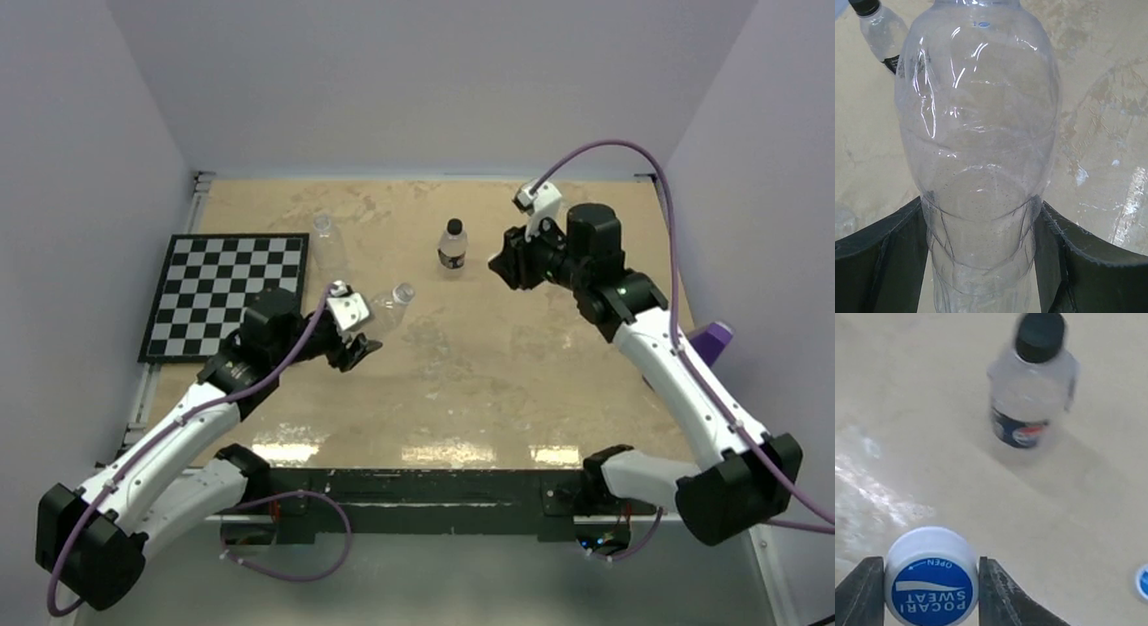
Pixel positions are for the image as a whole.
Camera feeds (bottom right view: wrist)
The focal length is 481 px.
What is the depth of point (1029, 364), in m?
0.298
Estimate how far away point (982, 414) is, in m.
0.437
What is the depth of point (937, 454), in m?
0.431
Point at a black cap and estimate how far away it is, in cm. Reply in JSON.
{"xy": [1040, 332], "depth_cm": 28.0}
